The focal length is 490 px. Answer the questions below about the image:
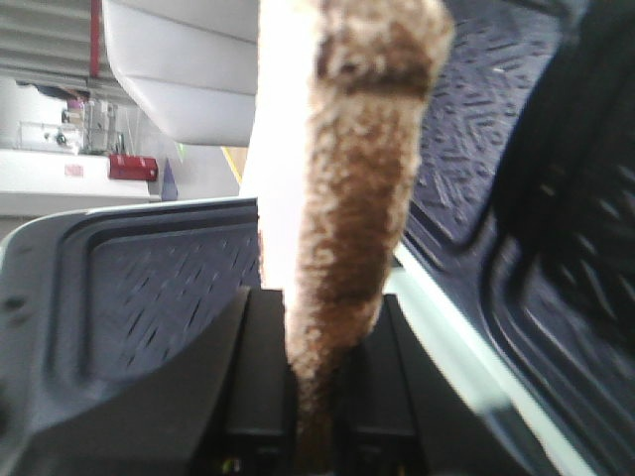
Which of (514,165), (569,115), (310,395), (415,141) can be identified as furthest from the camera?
(514,165)

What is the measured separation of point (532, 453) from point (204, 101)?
1092 mm

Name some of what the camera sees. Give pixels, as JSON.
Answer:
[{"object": "red box", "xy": [133, 166]}]

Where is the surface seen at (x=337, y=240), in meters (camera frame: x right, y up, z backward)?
(0.003, -0.004, -0.072)

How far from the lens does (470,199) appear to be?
0.218 metres

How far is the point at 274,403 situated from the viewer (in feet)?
0.260

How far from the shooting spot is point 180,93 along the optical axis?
1.133 m

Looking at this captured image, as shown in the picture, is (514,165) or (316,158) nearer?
(316,158)

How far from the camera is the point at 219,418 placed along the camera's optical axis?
0.239 feet

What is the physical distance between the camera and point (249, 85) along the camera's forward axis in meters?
1.188

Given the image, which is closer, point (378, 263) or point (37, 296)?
point (378, 263)

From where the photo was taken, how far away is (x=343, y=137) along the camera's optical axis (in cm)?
6.3

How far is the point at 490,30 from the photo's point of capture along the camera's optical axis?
215mm

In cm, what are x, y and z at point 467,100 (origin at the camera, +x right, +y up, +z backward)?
(6.8, 5.3, -22.4)

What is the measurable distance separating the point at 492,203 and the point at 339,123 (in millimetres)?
161

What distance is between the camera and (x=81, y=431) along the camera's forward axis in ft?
0.211

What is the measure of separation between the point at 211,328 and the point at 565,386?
0.459 feet

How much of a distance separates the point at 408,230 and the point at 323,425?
0.168 m
